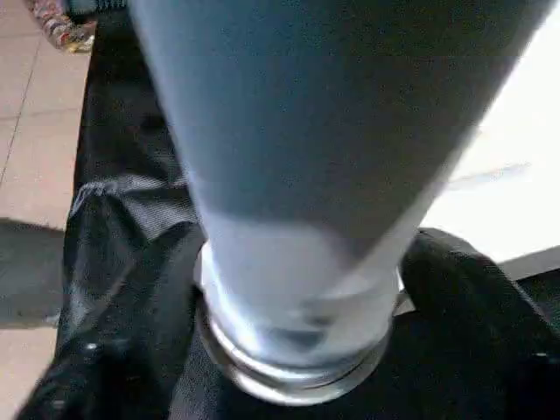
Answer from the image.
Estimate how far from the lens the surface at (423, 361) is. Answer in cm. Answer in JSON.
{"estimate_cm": 13.3}
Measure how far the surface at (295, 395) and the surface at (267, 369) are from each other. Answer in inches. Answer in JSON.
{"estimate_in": 0.4}
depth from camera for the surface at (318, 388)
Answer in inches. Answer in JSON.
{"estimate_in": 3.8}
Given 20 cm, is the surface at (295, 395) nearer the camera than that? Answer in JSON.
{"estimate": true}
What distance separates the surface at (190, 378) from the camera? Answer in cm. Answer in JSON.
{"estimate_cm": 13.2}
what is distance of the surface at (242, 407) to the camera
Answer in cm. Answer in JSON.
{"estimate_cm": 12.7}
